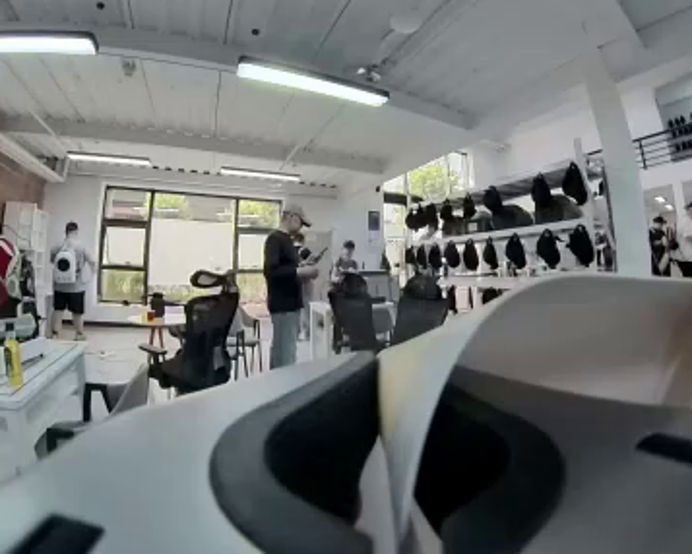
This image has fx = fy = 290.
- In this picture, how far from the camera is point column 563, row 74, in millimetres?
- Point column 563, row 74 sits about 1719 mm away.
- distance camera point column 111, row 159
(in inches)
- Close to 122.7 in.
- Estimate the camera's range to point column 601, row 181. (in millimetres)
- Approximately 1741 mm.
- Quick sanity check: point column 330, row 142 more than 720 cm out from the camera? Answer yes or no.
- no
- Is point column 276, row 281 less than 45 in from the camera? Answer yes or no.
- no
